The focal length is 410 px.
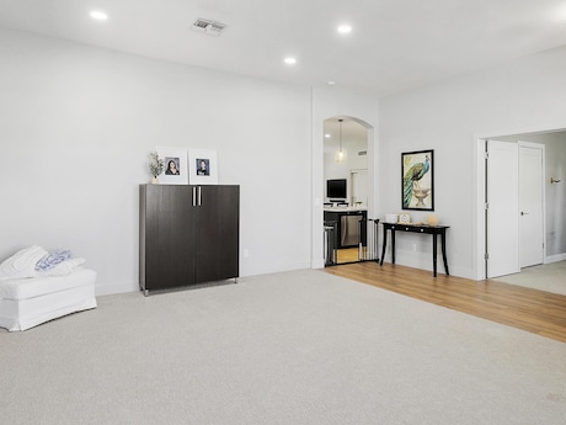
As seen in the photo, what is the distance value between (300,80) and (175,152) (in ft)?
6.99

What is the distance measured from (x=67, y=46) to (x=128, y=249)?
2.33 m

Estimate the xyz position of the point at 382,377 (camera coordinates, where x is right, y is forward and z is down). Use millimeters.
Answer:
(638, 2537, 1056)

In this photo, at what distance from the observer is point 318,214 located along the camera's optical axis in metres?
6.45

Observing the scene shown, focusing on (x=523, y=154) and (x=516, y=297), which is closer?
(x=516, y=297)

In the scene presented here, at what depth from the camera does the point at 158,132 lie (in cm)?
524

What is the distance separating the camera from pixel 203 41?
4597mm

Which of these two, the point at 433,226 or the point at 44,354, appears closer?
the point at 44,354

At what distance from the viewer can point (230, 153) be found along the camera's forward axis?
573 centimetres

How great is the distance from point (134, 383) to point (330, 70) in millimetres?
4450

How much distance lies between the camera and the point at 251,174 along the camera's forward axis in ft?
19.4

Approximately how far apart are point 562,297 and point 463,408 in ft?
10.2

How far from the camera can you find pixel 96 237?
491 centimetres

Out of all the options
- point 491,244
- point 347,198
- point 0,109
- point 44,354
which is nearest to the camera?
point 44,354

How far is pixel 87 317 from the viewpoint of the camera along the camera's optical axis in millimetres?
4061

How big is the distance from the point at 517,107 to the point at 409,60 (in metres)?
1.46

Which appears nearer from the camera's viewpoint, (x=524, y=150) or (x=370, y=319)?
(x=370, y=319)

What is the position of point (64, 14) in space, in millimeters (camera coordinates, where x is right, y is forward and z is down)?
(-2012, 4068, -1842)

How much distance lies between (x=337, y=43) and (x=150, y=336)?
11.6 feet

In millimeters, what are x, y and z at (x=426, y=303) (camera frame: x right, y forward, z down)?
(1539, 4212, 975)

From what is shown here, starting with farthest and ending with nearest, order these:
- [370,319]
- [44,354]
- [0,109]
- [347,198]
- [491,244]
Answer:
[347,198] > [491,244] > [0,109] > [370,319] > [44,354]

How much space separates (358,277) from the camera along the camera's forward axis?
18.6 ft

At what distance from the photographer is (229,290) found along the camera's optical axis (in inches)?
198
